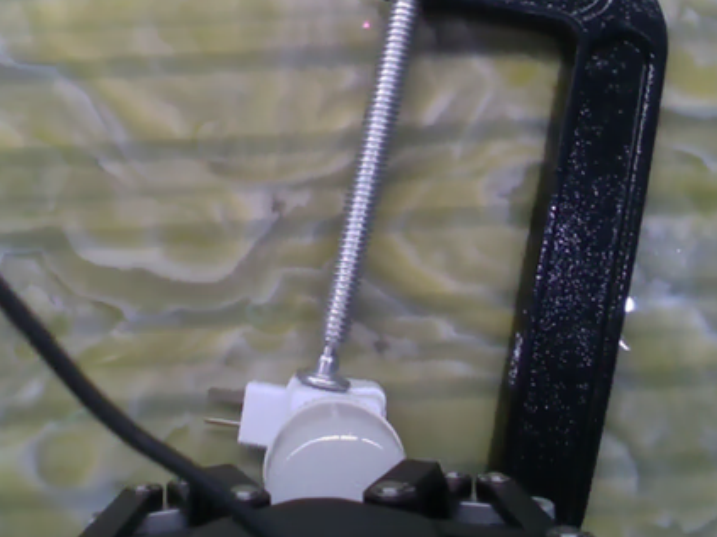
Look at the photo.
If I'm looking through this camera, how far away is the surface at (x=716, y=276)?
Roughly 362 mm
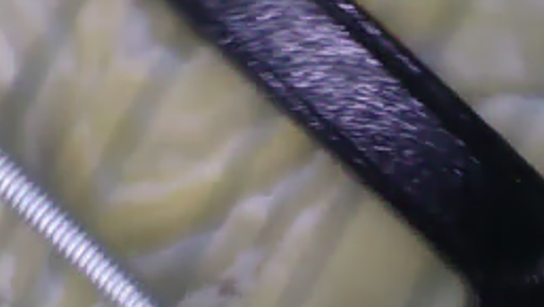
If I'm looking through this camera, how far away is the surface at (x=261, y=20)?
Roughly 328 mm
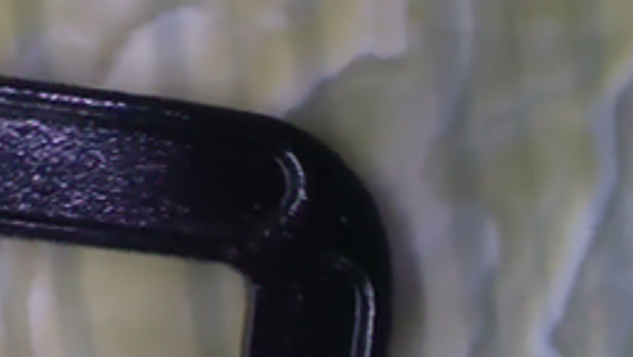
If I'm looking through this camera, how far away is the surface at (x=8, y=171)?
Roughly 305 mm
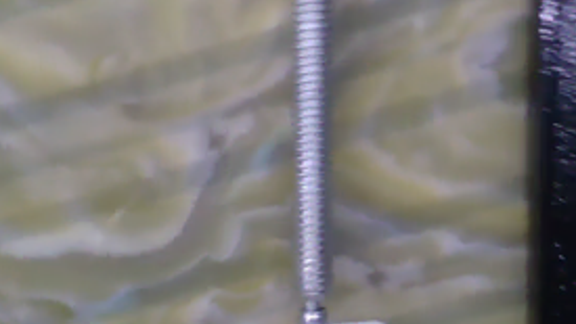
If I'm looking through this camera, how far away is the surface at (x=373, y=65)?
Roughly 355 mm
